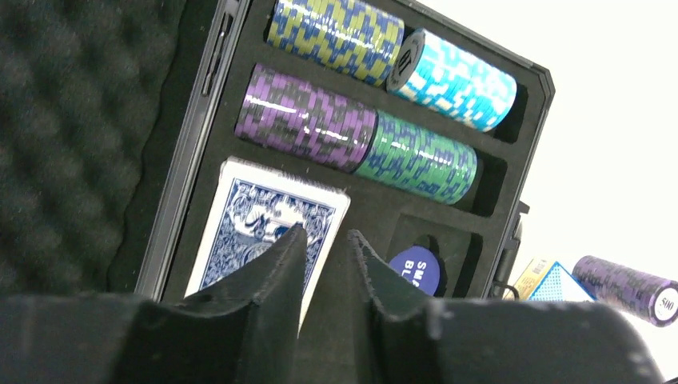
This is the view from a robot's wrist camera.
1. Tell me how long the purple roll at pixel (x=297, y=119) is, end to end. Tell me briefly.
Around 2.6 inches, longest side.
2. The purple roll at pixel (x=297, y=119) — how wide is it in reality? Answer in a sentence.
That'd be about 1.5 inches.
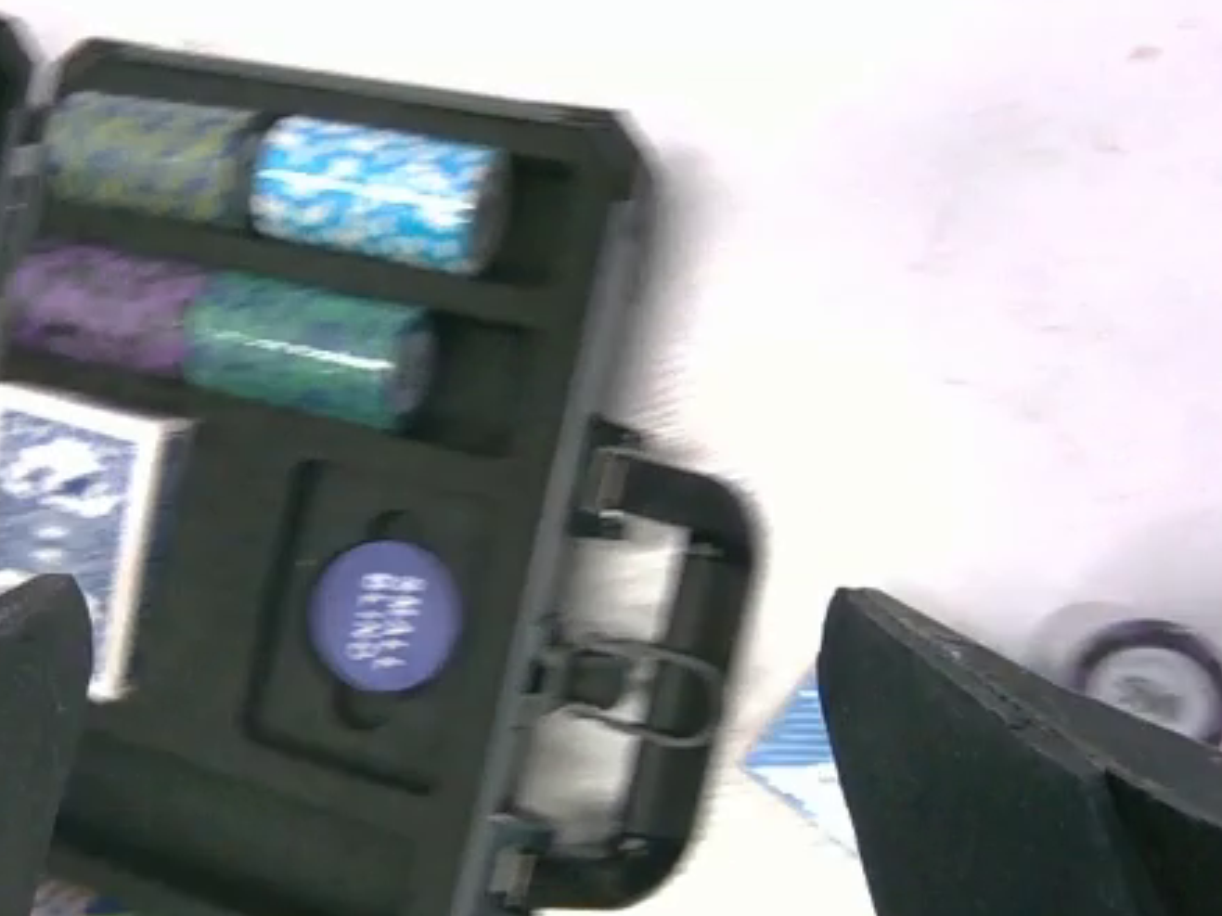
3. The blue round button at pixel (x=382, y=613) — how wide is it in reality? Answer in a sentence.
That'd be about 2.0 inches.
